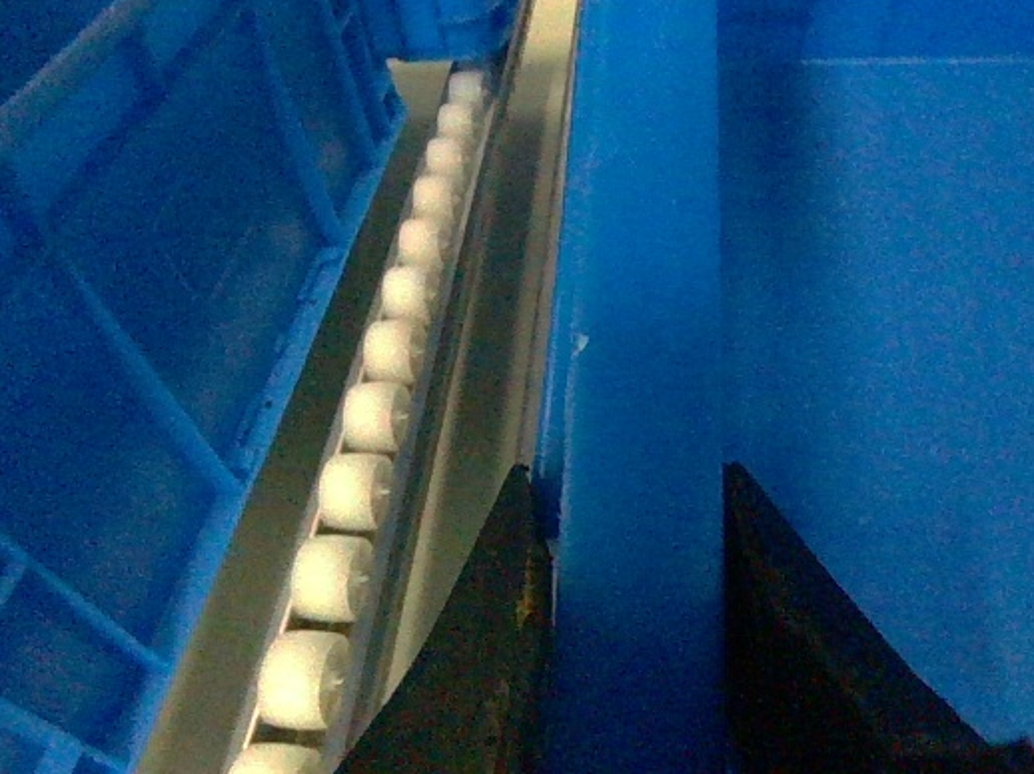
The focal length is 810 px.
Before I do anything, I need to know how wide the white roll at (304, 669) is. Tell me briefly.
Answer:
About 2.7 cm.
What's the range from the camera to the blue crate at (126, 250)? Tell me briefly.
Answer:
Somewhere near 24.3 cm.
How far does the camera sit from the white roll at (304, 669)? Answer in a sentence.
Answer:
It's about 27.1 cm away.
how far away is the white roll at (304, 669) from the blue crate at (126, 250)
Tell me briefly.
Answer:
~14.9 cm
